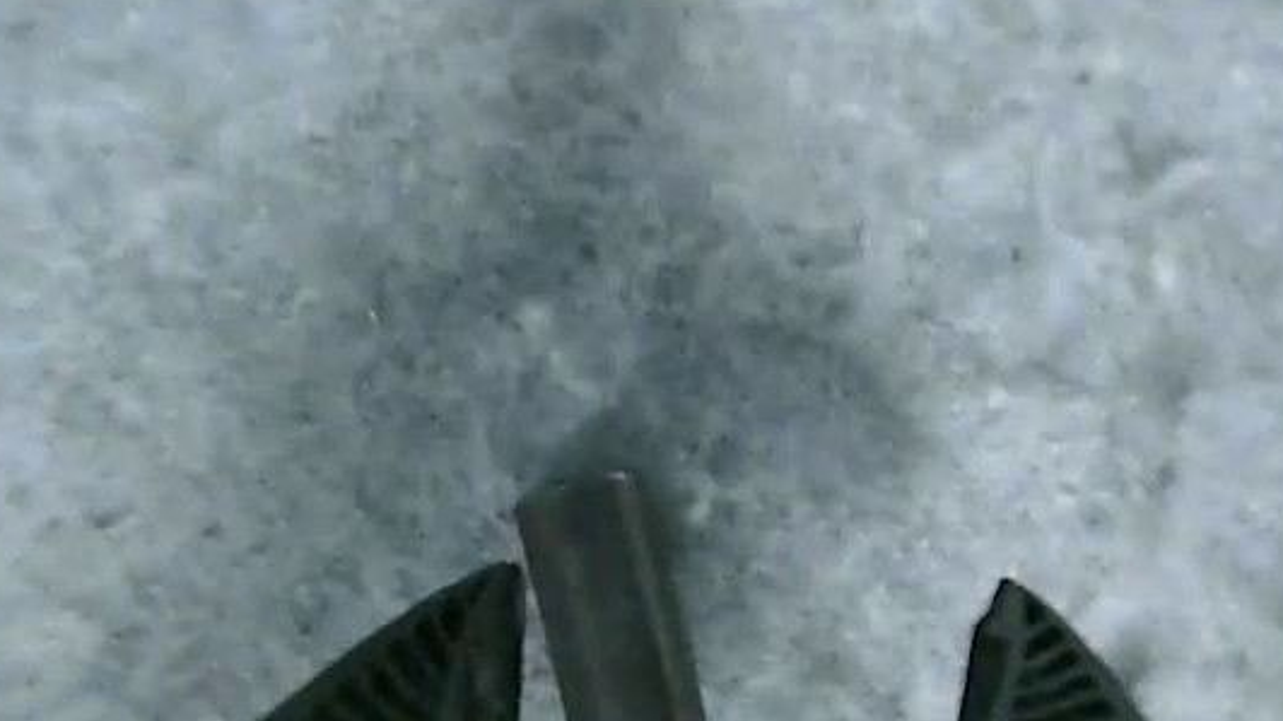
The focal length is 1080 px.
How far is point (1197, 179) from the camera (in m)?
0.176
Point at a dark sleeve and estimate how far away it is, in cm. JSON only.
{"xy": [606, 616], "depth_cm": 13.9}
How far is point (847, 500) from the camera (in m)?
0.159
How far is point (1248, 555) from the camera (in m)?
0.166
